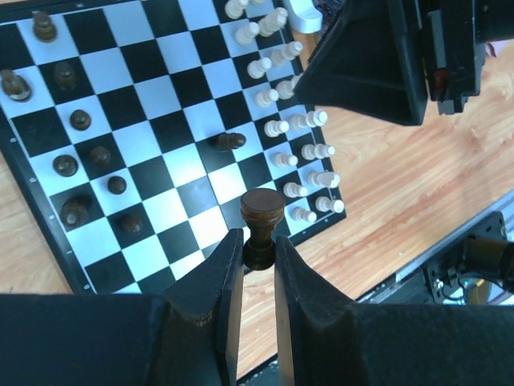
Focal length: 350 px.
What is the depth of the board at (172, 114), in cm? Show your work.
Physical span ≈ 26.4 cm
Edge pixels: (9, 165), (291, 77)
Apparent span = √((291 - 9)² + (165 - 77)²) = 295 px
Distance from the camera = focal length × physical span / apparent span = 350 × 26.4 / 295 = 31.3 cm
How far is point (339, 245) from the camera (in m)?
0.427
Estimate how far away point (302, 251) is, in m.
0.403
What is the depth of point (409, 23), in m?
0.135
